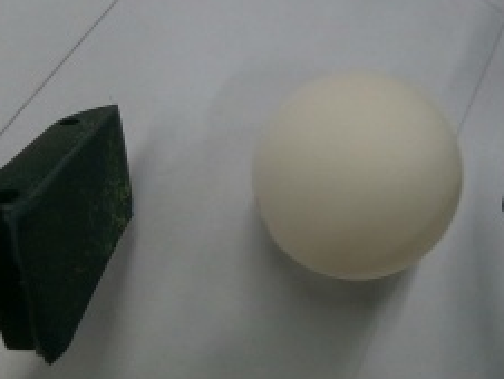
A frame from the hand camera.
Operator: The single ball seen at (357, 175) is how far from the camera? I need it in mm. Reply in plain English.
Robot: The single ball seen at (357, 175) appears at a camera distance of 77mm.
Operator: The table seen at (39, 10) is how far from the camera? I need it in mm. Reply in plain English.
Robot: The table seen at (39, 10) appears at a camera distance of 114mm.
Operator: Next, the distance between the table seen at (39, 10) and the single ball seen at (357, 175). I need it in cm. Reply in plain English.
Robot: distance from the table seen at (39, 10) to the single ball seen at (357, 175) is roughly 8.9cm
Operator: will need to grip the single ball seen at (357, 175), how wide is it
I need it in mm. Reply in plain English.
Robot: The width of the single ball seen at (357, 175) is 37mm.
